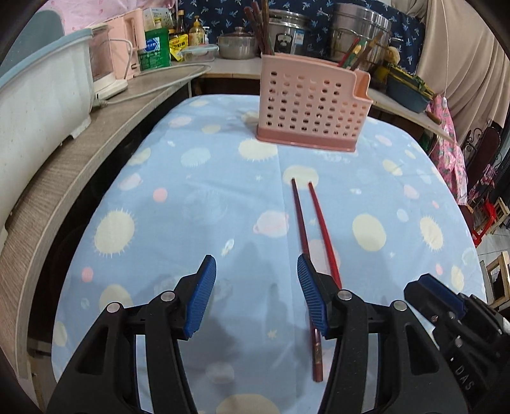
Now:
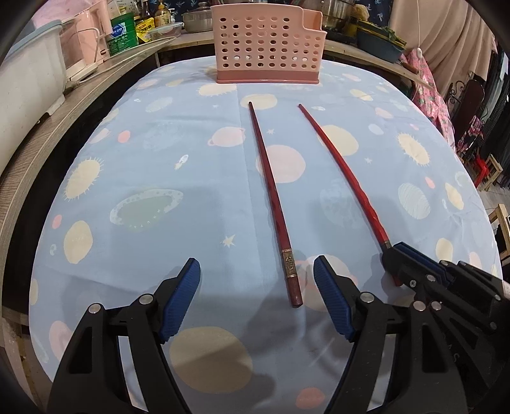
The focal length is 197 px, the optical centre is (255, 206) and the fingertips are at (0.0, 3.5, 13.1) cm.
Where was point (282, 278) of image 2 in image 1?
[310, 363]
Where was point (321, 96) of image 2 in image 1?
[357, 173]
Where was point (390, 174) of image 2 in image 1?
[407, 267]
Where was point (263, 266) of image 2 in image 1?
[298, 353]
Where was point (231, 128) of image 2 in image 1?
[276, 213]
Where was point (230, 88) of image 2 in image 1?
[272, 152]
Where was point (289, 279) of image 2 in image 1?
[316, 365]
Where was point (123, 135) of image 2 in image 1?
[159, 194]
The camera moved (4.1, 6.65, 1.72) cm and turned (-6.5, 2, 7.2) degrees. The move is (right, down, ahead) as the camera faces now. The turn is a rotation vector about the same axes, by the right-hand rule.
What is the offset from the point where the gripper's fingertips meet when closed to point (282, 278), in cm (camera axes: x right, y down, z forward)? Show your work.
Match in image 1: (310, 363)
Lens distortion: too large to triangulate
Depth by eye: about 12.4 cm
Right of the camera: about 1.8 cm
Down from the camera: about 4.8 cm
From the fingertips = (right, down, depth) - fingertips = (1.8, 4.8, 12.4) - (0.0, 3.5, 13.1) = (1.8, 1.3, -0.7) cm
Would the fingertips close on that exact spot? maybe
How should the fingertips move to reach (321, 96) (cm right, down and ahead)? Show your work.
Match in image 1: (357, 173)
Lens distortion: too large to triangulate
Depth by eye: about 26.0 cm
Right of the camera: about 10.2 cm
Down from the camera: about -17.2 cm
From the fingertips = (right, down, depth) - fingertips = (10.2, -17.2, 26.0) - (0.0, 3.5, 13.1) = (10.2, -20.7, 12.9) cm
Would the fingertips close on that exact spot? no
